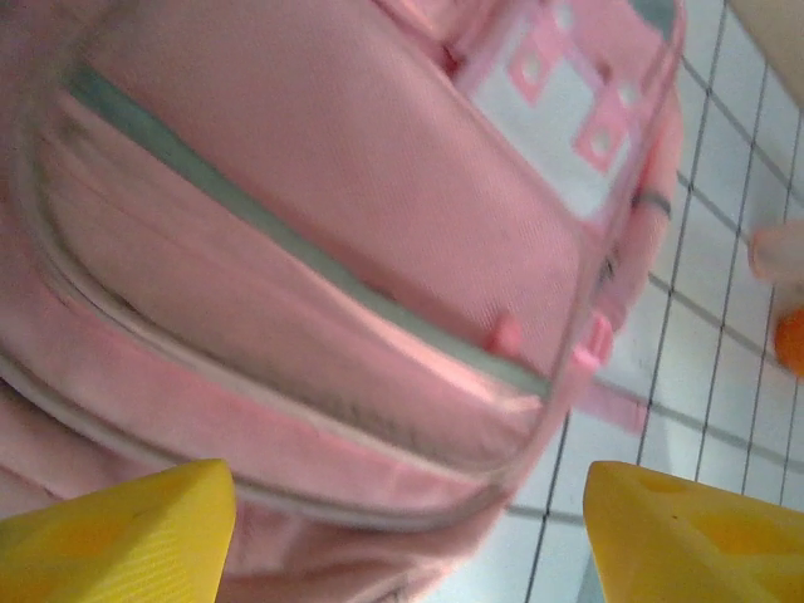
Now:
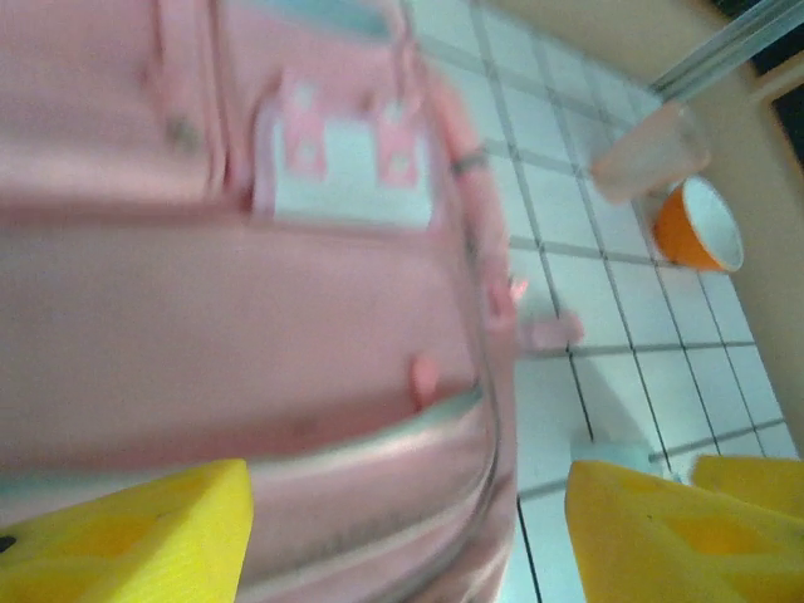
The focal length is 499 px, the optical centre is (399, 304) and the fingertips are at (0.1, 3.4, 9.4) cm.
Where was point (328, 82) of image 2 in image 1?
[588, 25]
